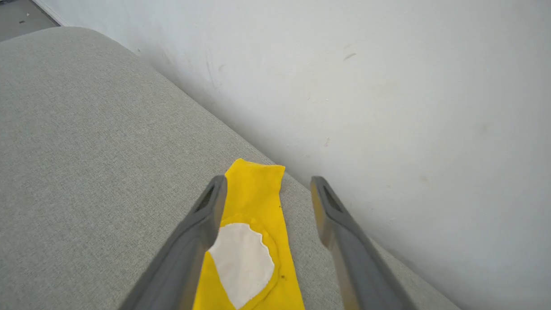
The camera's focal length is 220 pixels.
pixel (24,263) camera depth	17.0 cm
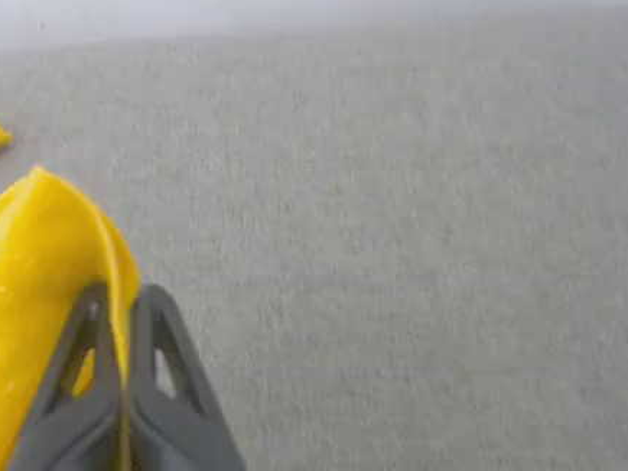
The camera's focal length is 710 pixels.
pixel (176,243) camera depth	28.0 cm
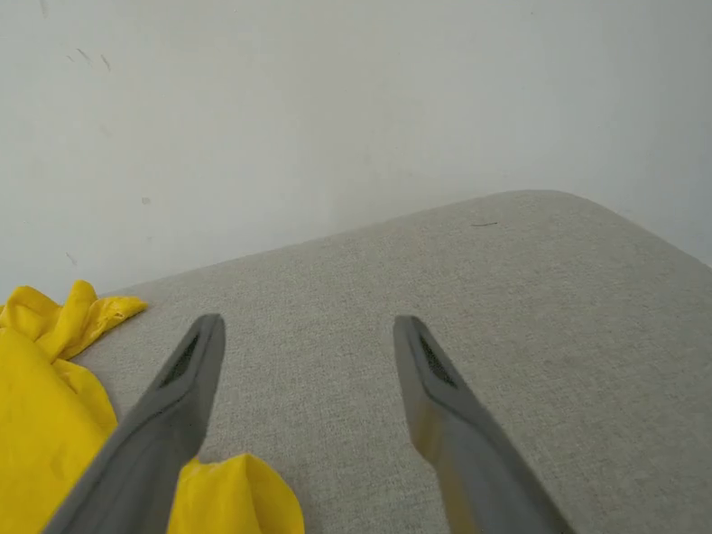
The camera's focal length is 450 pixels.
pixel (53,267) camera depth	54.2 cm
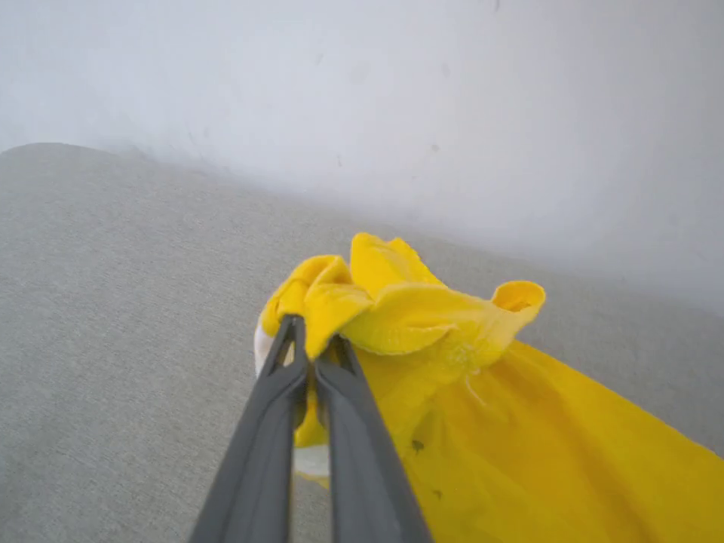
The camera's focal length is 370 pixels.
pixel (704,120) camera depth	35.9 cm
